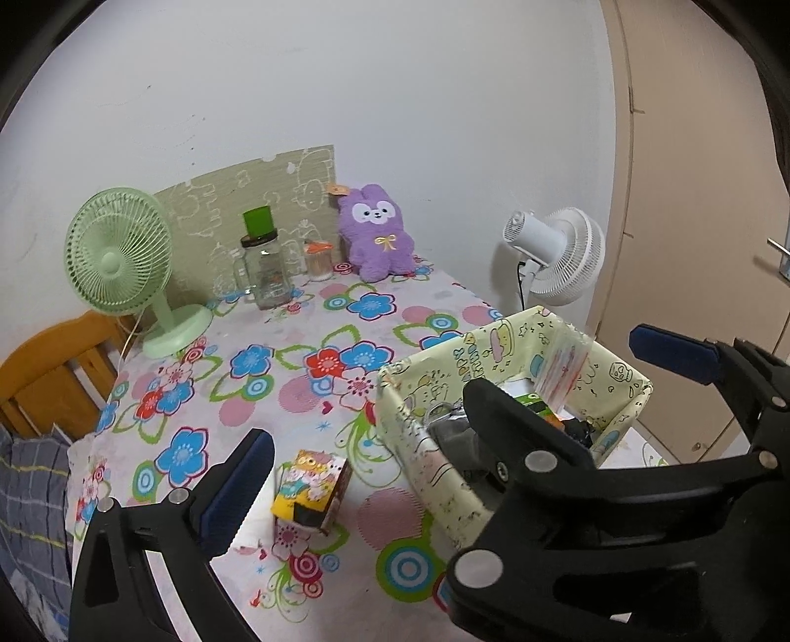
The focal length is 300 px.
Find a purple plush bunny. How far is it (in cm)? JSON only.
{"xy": [371, 223], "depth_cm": 56.3}
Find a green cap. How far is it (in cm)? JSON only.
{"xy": [259, 223], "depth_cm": 45.6}
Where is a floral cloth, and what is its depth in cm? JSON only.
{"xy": [295, 373], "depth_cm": 38.7}
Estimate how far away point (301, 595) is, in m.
0.171
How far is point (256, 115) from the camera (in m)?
0.431
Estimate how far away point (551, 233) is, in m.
0.673
